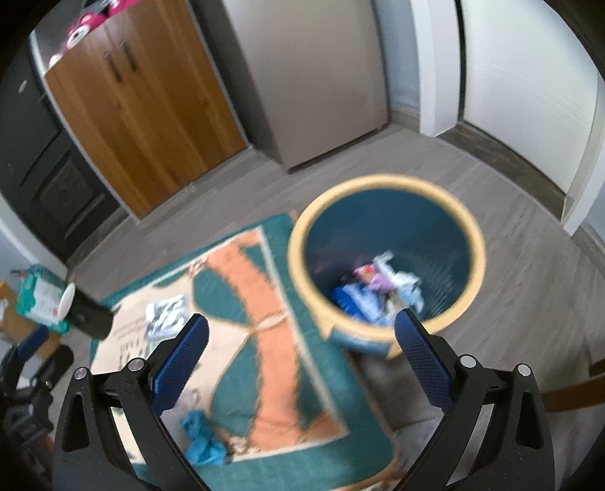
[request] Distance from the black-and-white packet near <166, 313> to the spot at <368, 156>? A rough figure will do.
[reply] 851 millimetres
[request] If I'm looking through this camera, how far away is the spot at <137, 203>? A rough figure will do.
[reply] 805 millimetres
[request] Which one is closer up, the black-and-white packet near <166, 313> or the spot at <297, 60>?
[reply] the black-and-white packet near <166, 313>
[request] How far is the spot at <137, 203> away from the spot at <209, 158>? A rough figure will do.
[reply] 375 millimetres
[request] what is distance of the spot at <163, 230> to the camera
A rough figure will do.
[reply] 890 millimetres
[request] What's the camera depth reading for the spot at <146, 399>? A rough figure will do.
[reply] 48 millimetres
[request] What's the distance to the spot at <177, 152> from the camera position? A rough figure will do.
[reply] 782 millimetres
